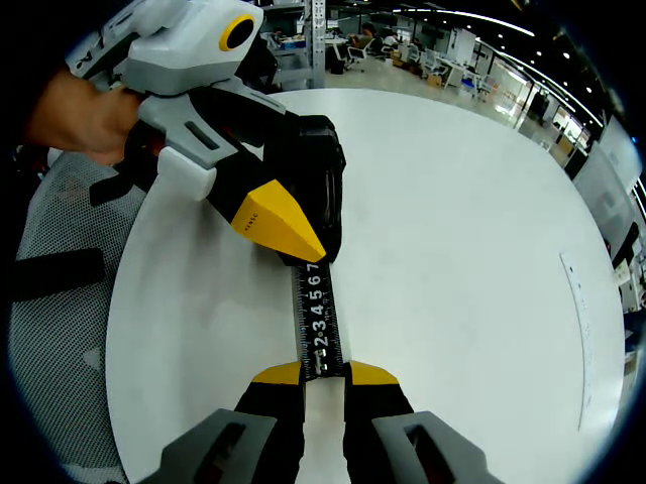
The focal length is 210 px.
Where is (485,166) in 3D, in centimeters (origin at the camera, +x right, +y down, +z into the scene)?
(23.5, -13.3, 23.0)

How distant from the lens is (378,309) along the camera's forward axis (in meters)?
0.143

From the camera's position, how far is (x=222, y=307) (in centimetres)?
14.2

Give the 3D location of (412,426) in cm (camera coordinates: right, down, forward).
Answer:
(2.6, 5.1, 4.5)

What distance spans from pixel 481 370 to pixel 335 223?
161mm

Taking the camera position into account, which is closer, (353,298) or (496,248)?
(353,298)

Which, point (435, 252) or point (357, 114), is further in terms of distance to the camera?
point (357, 114)

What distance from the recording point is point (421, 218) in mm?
180

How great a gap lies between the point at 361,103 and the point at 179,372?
45.1cm

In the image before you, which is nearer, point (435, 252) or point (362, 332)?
point (362, 332)

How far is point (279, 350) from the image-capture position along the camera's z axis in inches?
5.11

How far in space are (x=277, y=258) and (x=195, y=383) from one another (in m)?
0.118

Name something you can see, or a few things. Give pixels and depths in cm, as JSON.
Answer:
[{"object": "case", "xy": [315, 182], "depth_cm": 11.9}]

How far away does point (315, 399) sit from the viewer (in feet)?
0.376

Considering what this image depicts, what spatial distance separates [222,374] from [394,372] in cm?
11.7

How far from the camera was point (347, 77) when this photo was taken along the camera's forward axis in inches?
98.41

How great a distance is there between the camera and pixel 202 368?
0.394 ft

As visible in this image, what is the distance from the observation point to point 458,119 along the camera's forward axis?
12.19 inches
